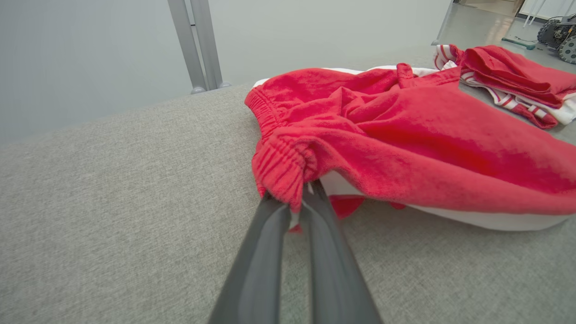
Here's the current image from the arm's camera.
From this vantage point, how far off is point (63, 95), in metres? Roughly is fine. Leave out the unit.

0.44

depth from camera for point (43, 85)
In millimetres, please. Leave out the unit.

416

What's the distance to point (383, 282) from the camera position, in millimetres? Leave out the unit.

126

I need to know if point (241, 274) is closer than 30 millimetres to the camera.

Nope

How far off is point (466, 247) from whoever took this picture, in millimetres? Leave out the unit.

142

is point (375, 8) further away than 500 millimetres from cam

Yep

